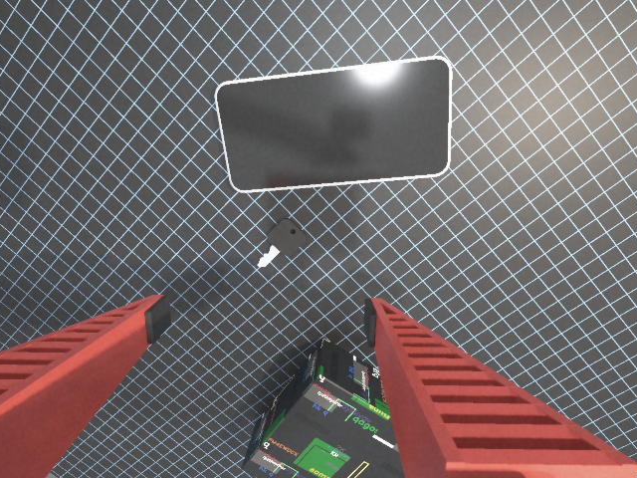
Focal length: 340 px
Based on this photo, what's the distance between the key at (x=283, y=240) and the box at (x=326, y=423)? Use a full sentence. The segment joining the key at (x=283, y=240) and the box at (x=326, y=423) has a length of 135 millimetres.
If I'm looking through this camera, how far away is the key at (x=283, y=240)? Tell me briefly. The depth of the key at (x=283, y=240) is 244 millimetres.
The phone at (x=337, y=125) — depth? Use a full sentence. The camera sees the phone at (x=337, y=125) at a depth of 211 millimetres.
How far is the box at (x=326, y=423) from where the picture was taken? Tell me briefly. The box at (x=326, y=423) sits 241 millimetres from the camera.
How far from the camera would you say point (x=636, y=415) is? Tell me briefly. The range from the camera to point (x=636, y=415) is 268 millimetres.
